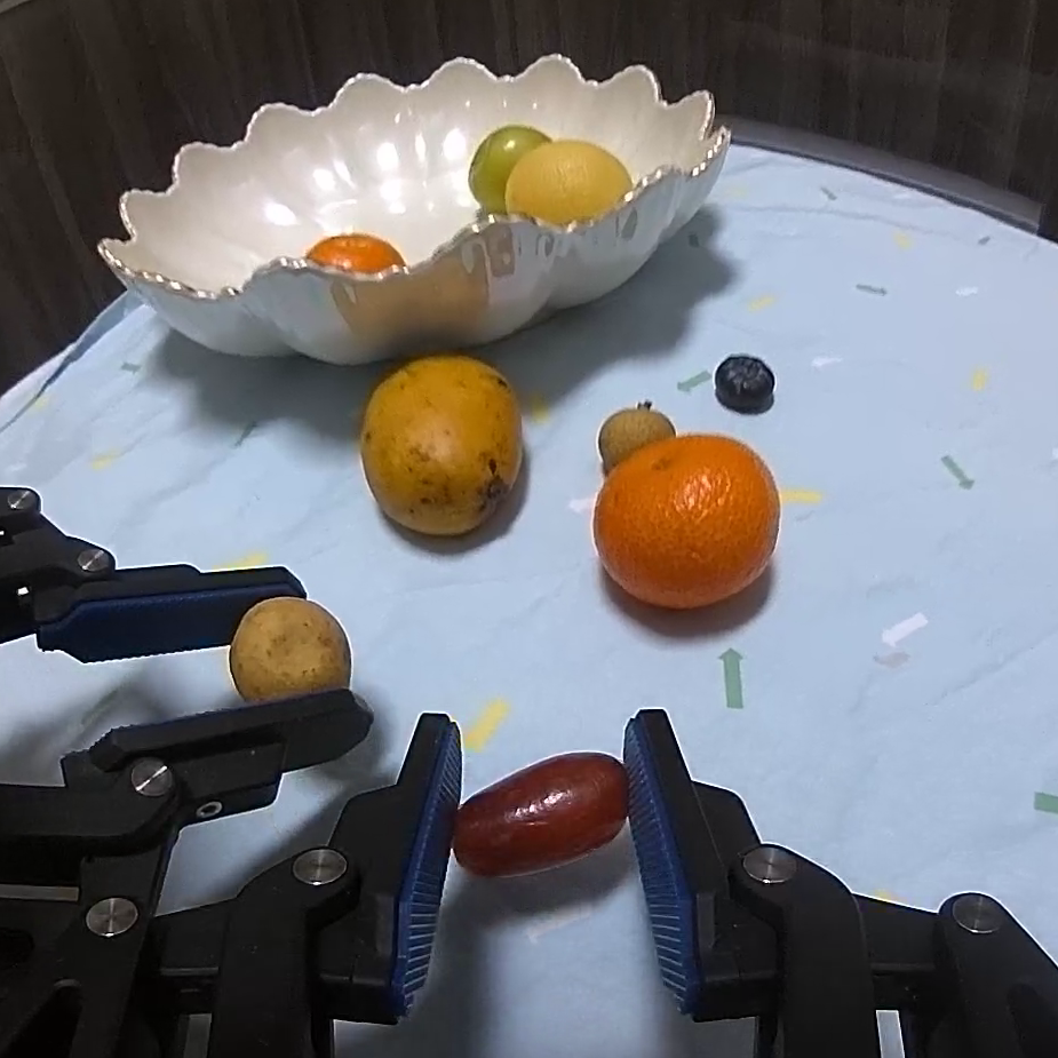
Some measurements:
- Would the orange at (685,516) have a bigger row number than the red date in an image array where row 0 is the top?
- No.
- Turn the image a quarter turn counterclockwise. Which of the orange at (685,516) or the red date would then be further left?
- The orange.
